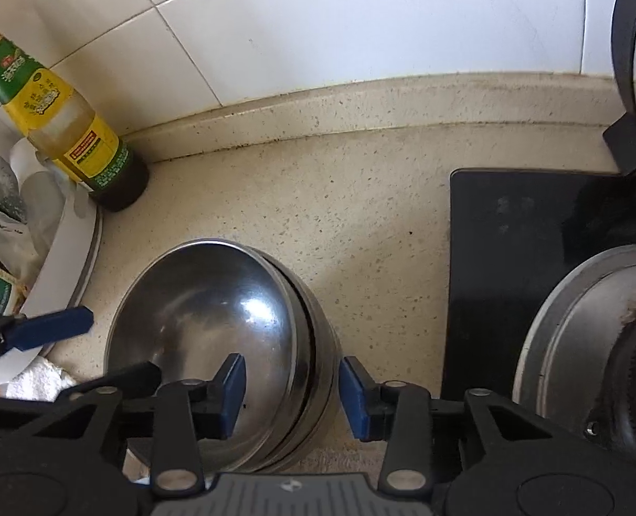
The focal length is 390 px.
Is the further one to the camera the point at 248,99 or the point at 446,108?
the point at 248,99

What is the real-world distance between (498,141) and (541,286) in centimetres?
12.5

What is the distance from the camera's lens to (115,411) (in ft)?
0.243

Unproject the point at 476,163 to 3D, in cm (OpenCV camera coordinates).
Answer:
(11.6, -6.9, 26.5)

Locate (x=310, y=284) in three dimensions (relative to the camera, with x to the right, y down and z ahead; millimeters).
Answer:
(-5, 17, 258)

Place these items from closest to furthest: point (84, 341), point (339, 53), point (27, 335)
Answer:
point (27, 335) < point (339, 53) < point (84, 341)

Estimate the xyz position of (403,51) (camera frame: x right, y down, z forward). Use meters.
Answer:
(0.065, -0.153, 0.257)

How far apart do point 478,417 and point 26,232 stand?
0.420 m

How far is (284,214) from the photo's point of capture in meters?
0.297

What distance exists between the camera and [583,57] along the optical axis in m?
0.212

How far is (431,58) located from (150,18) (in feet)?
0.727

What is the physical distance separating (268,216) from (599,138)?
0.276 meters

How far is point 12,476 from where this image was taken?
4.1cm

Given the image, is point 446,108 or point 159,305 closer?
point 159,305

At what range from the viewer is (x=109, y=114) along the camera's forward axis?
0.354 metres

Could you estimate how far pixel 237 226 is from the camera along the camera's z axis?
1.010ft

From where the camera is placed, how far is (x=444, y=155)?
0.911ft

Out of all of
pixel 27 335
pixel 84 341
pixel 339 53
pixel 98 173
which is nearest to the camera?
pixel 27 335

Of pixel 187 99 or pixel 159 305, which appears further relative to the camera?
pixel 187 99

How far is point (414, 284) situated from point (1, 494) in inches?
8.93

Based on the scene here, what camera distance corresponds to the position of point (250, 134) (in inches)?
13.48

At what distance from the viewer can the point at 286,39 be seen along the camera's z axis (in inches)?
10.39

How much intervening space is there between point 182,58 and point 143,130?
113 millimetres
